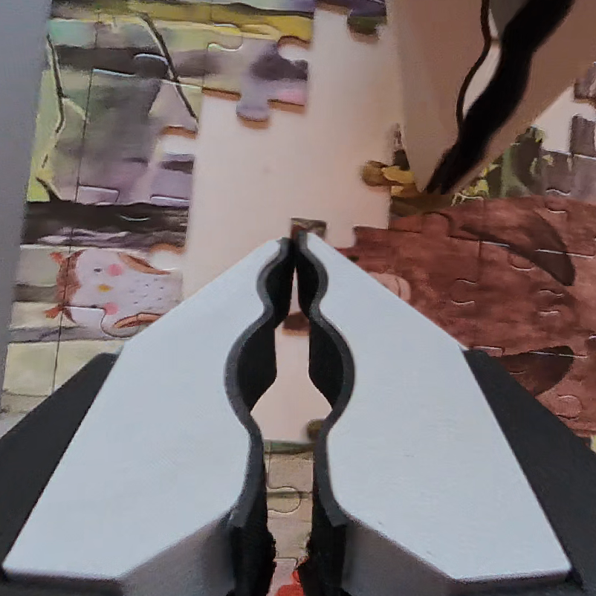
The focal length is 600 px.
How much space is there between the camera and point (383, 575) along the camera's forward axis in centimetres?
6.9

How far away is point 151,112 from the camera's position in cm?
17.5

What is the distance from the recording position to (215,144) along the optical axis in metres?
0.18

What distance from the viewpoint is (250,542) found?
0.07 m
